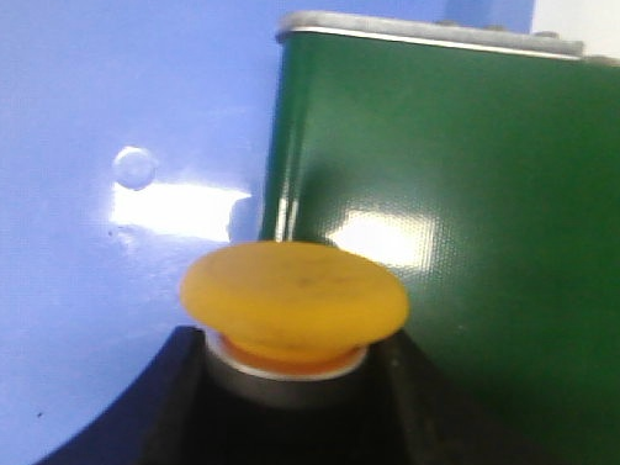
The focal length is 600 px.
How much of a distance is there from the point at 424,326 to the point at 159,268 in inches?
4.26

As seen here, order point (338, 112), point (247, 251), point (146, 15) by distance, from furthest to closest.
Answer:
1. point (146, 15)
2. point (338, 112)
3. point (247, 251)

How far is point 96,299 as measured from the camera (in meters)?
0.227

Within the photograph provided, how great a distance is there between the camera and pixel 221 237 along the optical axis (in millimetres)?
229

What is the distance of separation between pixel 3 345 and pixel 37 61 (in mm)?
108

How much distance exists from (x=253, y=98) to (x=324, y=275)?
0.128m

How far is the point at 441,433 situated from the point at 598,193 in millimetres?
110

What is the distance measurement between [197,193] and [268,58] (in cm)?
5.7

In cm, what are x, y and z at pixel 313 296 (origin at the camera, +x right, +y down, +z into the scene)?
(0.1, 1.1, 10.8)

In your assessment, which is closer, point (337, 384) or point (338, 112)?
point (337, 384)

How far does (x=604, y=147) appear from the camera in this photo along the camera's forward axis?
16.6 cm

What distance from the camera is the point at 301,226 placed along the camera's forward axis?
165mm

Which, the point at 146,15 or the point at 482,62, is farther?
the point at 146,15

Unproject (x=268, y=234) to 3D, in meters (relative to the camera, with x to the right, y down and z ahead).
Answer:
(-0.012, 0.001, 0.170)

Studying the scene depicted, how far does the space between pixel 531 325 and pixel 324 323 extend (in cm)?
8.7

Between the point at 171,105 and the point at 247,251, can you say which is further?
the point at 171,105

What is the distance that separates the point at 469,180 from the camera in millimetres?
165

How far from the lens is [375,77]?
6.42 inches

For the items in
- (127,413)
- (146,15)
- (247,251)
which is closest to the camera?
(127,413)

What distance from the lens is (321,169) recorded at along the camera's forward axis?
0.164m

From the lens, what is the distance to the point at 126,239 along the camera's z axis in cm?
22.7

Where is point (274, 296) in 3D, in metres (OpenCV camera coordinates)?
(-0.006, 0.011, 0.106)

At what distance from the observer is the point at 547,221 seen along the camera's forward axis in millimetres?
166
